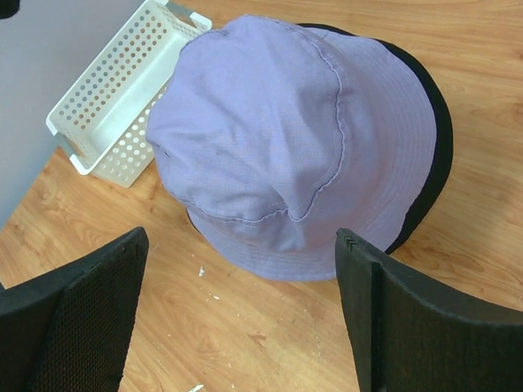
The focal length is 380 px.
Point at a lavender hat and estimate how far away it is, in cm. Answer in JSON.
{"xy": [298, 134], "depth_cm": 21.9}
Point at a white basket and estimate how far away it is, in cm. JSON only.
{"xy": [97, 120], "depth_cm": 71.6}
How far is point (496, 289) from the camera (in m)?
0.339
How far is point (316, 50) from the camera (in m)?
0.227
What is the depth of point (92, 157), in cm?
64.8
